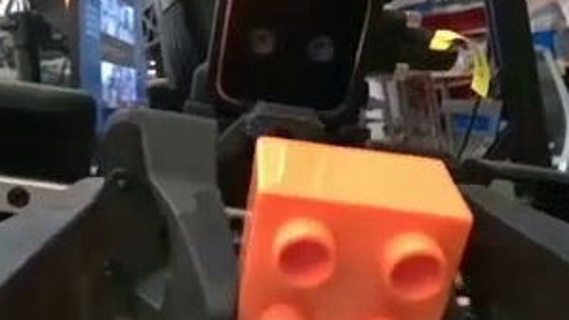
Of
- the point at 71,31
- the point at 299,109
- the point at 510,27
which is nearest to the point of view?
the point at 299,109

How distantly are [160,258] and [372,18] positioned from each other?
103 mm

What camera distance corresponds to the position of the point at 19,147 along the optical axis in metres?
0.177

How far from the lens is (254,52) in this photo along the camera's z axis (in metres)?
0.200

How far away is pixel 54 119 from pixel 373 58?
4.15 inches

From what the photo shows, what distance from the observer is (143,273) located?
152mm

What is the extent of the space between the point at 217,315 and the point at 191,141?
5.9cm

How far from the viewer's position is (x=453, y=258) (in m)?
0.101

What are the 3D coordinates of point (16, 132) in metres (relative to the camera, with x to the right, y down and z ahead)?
(-0.079, -0.008, 0.176)

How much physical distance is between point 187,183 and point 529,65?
2.026ft

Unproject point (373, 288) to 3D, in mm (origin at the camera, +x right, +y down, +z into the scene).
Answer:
(14, 20, 101)

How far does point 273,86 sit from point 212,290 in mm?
109

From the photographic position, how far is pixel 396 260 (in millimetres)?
97

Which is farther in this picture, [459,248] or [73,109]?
[73,109]

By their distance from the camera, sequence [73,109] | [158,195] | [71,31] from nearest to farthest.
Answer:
[158,195] < [73,109] < [71,31]

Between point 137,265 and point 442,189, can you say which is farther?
point 137,265

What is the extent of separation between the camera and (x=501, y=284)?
9.8 centimetres

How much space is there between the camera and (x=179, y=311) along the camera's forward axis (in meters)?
0.118

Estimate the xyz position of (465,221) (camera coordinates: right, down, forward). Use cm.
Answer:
(2.8, 0.9, 9.9)

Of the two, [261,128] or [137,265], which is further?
[261,128]

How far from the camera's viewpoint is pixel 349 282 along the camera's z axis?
0.328ft

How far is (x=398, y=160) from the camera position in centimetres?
10.8

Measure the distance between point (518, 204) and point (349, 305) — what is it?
0.031 meters
